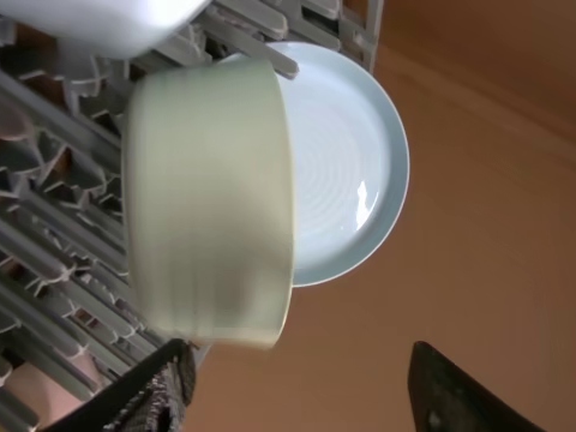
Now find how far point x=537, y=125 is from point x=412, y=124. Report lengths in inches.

7 inches

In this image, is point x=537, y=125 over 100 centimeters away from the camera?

No

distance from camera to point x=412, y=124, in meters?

0.59 meters

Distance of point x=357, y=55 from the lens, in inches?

16 inches

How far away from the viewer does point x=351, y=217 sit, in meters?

0.32 meters

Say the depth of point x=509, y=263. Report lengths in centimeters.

55 centimeters

